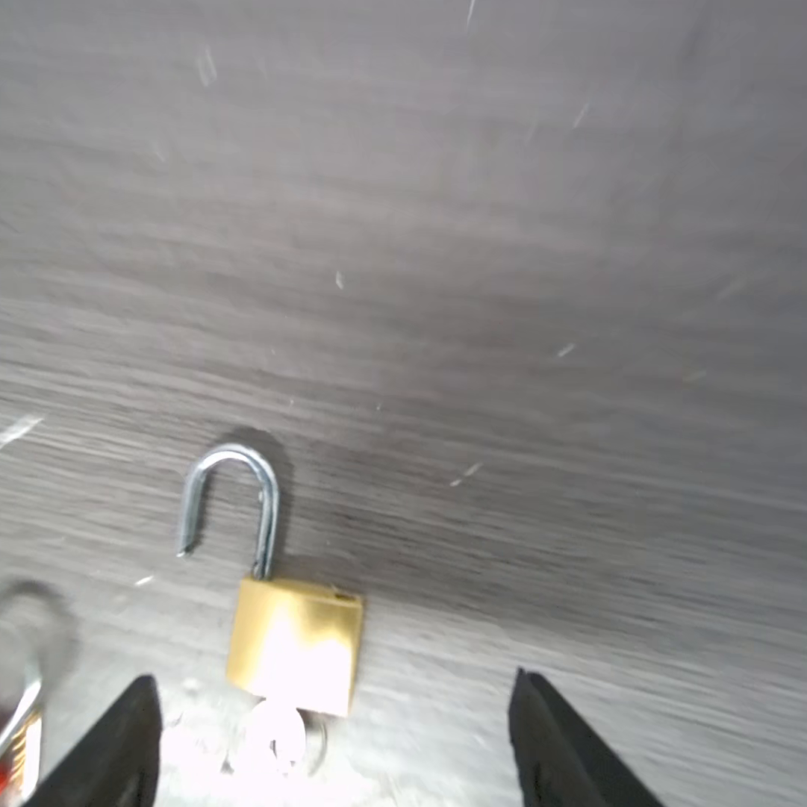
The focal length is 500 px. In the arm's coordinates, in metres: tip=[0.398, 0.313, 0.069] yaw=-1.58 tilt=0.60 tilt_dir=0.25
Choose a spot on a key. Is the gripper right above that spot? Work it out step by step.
Key: pixel (283, 735)
Spot straight below the gripper: (360, 633)
Gap right in the picture ≈ -0.022 m
Gap up in the picture ≈ -0.027 m
Picture right, in the arm's axes = (cos(yaw), sin(yaw)) = (cos(-1.58), sin(-1.58)) = (-0.009, -1.000)
Picture up, in the arm's axes = (-sin(yaw), cos(yaw)) = (1.000, -0.009)
Move = gap right × picture right + gap up × picture up = -0.022 × (-0.009, -1.000) + (-0.027) × (1.000, -0.009) = (-0.027, 0.022) m
Goal = tip + move = (0.398, 0.313) + (-0.027, 0.022) = (0.371, 0.335) m
Length of the move = √((-0.027)² + 0.022²) = 0.035 m
Lined up (within 0.02 m)? 0.035 ≥ 0.02, so no
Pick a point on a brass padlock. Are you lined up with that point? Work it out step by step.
Brass padlock: pixel (295, 642)
Spot straight below the gripper: (360, 633)
Gap right in the picture ≈ -0.017 m
Gap up in the picture ≈ -0.002 m
Picture right, in the arm's axes = (cos(yaw), sin(yaw)) = (cos(-1.58), sin(-1.58)) = (-0.009, -1.000)
Picture up, in the arm's axes = (-sin(yaw), cos(yaw)) = (1.000, -0.009)
Move = gap right × picture right + gap up × picture up = -0.017 × (-0.009, -1.000) + (-0.002) × (1.000, -0.009) = (-0.002, 0.017) m
Goal = tip + move = (0.398, 0.313) + (-0.002, 0.017) = (0.396, 0.330) m
Length of the move = √((-0.002)² + 0.017²) = 0.017 m
Lined up (within 0.02 m)? 0.017 < 0.02, so yes
